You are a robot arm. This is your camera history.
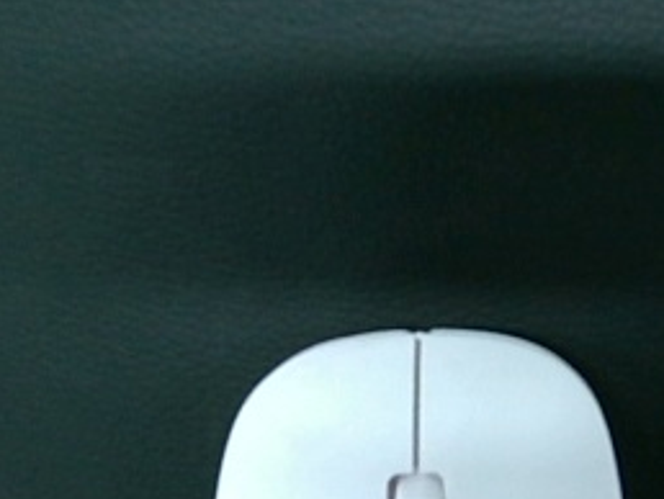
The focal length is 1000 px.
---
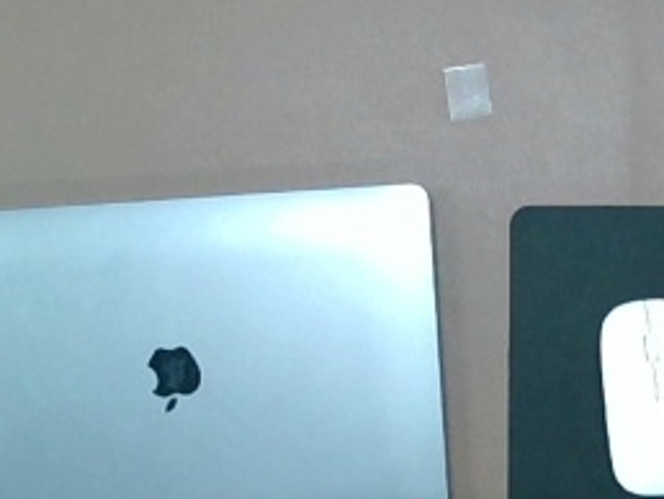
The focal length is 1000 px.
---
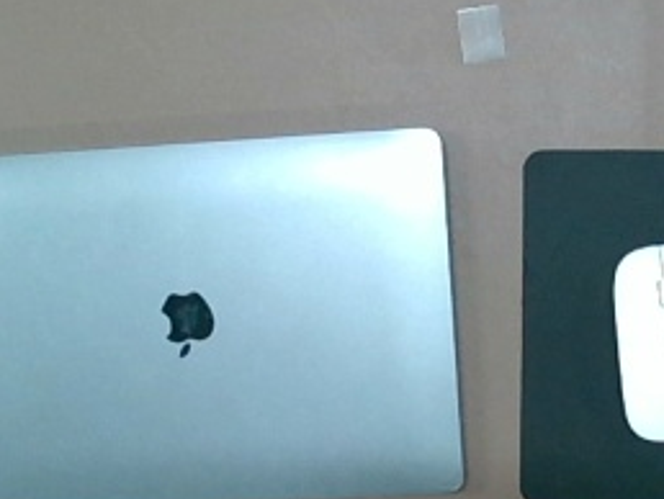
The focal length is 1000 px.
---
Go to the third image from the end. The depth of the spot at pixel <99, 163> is 6 in.
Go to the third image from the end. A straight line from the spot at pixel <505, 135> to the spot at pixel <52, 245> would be 3 in long.
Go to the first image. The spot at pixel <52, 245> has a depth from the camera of 6 in.
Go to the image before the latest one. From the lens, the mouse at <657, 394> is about 22 in away.
